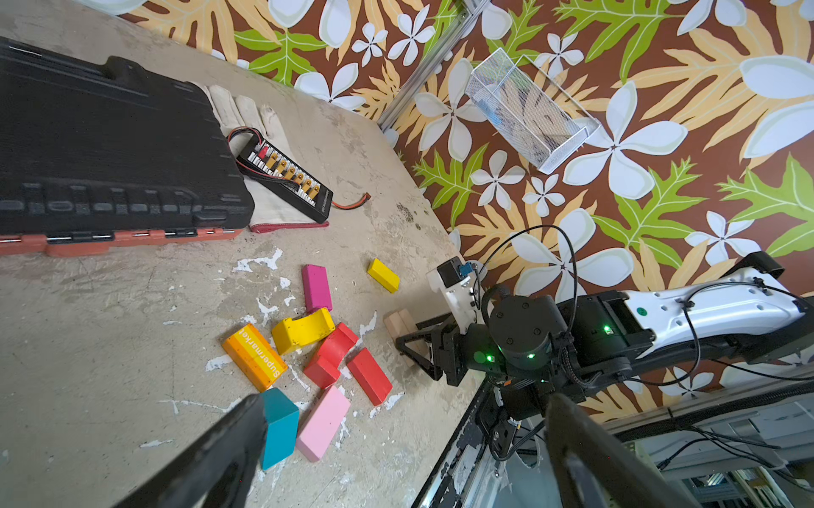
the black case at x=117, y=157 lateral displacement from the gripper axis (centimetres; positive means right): -23.7
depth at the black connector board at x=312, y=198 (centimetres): 43.3
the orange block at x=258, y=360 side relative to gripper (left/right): left
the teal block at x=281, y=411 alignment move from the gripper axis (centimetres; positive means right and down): (-10.9, +14.6)
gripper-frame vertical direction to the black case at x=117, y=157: up
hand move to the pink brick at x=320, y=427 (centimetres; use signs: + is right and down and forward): (-8.1, +18.2, +11.5)
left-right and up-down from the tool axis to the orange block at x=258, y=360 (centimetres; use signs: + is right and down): (-13.8, +12.2)
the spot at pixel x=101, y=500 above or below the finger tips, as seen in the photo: below
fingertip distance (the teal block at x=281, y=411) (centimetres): 21.0
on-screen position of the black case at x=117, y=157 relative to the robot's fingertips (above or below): above
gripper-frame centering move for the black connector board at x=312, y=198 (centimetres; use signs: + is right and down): (-13.7, +3.9)
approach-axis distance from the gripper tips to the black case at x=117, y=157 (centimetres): 18.4
